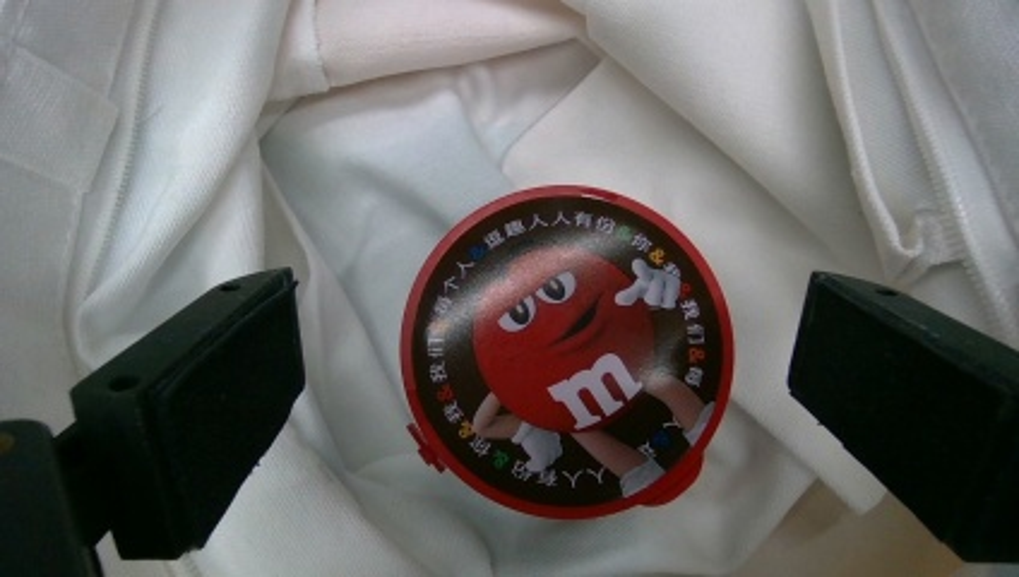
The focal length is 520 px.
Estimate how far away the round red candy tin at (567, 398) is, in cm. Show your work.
Actual size ≈ 6.3 cm
Opposite edges: (567, 186), (567, 518)
Size in pixels = 518 - 186 = 332 px
Depth = focal length * actual size / size in pixels = 520 * 6.3 / 332 = 9.9 cm
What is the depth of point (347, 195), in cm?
19.1
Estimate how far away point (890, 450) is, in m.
0.07
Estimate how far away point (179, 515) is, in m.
0.06
